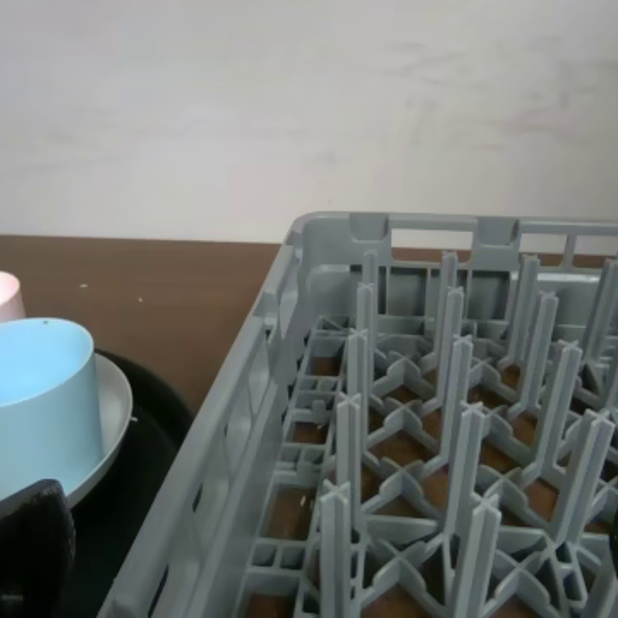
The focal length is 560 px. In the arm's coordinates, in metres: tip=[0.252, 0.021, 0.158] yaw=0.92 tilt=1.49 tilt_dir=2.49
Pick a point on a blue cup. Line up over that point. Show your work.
Blue cup: pixel (12, 380)
Where the gripper would land: below the picture
Error right in the picture ≈ -0.183 m
Error up in the picture ≈ 0.186 m
Picture right, in the arm's axes = (cos(yaw), sin(yaw)) = (cos(0.92), sin(0.92)) = (0.606, 0.796)
Picture up, in the arm's axes = (-sin(yaw), cos(yaw)) = (-0.796, 0.606)
Move = error right × picture right + error up × picture up = -0.183 × (0.606, 0.796) + 0.186 × (-0.796, 0.606) = (-0.259, -0.033) m
New position = tip + move = (0.252, 0.021) + (-0.259, -0.033) = (-0.007, -0.012) m
Length of the move = √((-0.259)² + (-0.033)²) = 0.261 m
Lined up already (within 0.02 m)? 0.261 ≥ 0.02, so no
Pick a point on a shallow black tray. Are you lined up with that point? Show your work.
Shallow black tray: pixel (110, 512)
Where the gripper would land: below the picture
Error right in the picture ≈ -0.126 m
Error up in the picture ≈ 0.146 m
Picture right, in the arm's axes = (cos(yaw), sin(yaw)) = (cos(0.92), sin(0.92)) = (0.606, 0.796)
Picture up, in the arm's axes = (-sin(yaw), cos(yaw)) = (-0.796, 0.606)
Move = error right × picture right + error up × picture up = -0.126 × (0.606, 0.796) + 0.146 × (-0.796, 0.606) = (-0.193, -0.012) m
New position = tip + move = (0.252, 0.021) + (-0.193, -0.012) = (0.059, 0.009) m
Length of the move = √((-0.193)² + (-0.012)²) = 0.193 m
Lined up (within 0.02 m)? 0.193 ≥ 0.02, so no
